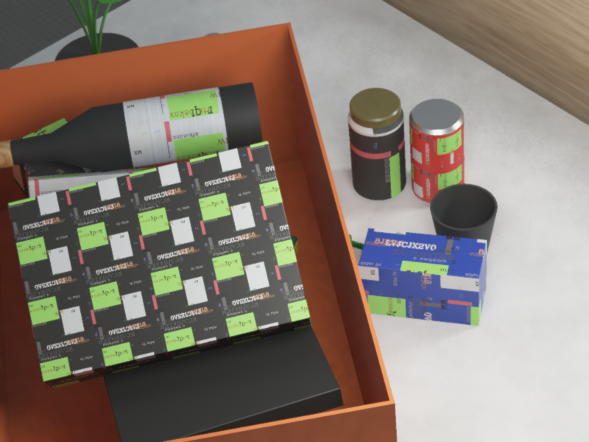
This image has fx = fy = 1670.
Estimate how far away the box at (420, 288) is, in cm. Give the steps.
Actual span: about 9.8 cm
Edge pixels: (417, 318), (426, 234)
Apparent span = sqrt((426 - 417)^2 + (318 - 234)^2) = 84 px
Depth = focal length * actual span / apparent span = 1670 * 9.8 / 84 = 194.8 cm
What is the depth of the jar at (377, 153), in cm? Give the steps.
Actual span: about 14.4 cm
Edge pixels: (373, 87), (381, 200)
Apparent span = sqrt((381 - 373)^2 + (200 - 87)^2) = 113 px
Depth = focal length * actual span / apparent span = 1670 * 14.4 / 113 = 212.8 cm
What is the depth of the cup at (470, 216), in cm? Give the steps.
Actual span: about 8.0 cm
Edge pixels: (430, 207), (494, 222)
Apparent span = sqrt((494 - 430)^2 + (222 - 207)^2) = 66 px
Depth = focal length * actual span / apparent span = 1670 * 8.0 / 66 = 202.4 cm
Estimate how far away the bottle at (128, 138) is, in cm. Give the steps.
Actual span: about 7.4 cm
Edge pixels: (123, 101), (133, 166)
Apparent span = sqrt((133 - 123)^2 + (166 - 101)^2) = 66 px
Depth = focal length * actual span / apparent span = 1670 * 7.4 / 66 = 187.2 cm
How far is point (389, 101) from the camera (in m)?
2.008
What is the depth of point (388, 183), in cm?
205.6
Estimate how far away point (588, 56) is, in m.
2.171
